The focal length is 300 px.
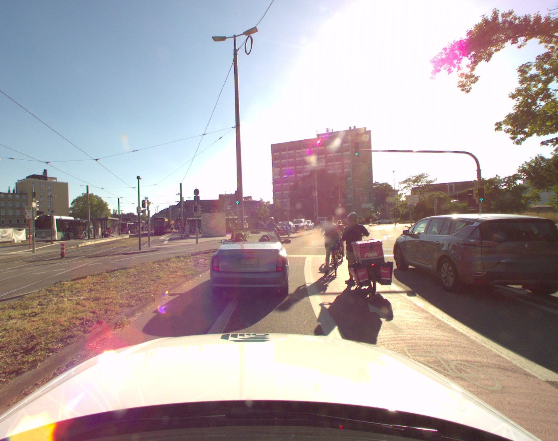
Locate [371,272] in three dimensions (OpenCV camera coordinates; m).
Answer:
(1.85, 1.06, 6.49)

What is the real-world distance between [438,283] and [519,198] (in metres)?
93.9

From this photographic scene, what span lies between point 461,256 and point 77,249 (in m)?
25.9

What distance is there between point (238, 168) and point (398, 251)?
967cm

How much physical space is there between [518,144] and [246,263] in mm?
12296

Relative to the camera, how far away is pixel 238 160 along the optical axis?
16.4 m

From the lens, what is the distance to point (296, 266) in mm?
10373

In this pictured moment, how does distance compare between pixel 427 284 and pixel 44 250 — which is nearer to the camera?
pixel 427 284

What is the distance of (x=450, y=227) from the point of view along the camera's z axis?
23.2ft

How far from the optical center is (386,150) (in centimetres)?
1784

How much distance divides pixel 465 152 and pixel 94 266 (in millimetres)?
20008

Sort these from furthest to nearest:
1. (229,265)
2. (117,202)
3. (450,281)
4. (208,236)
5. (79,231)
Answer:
(117,202) → (79,231) → (208,236) → (450,281) → (229,265)

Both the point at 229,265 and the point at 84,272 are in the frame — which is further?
the point at 84,272

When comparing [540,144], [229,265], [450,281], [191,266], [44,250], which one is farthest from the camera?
[44,250]

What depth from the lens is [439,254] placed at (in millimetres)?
7145

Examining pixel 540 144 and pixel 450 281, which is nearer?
pixel 450 281

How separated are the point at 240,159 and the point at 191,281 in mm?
10316

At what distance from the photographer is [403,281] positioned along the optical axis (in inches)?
307

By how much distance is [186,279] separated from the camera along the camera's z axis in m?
7.35

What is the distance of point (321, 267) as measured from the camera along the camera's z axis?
9.94m

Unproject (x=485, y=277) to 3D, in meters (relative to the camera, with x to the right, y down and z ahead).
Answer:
(3.75, 1.05, 6.06)

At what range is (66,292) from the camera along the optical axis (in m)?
5.71

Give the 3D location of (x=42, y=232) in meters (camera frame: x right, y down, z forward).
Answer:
(-26.88, 1.29, 30.13)
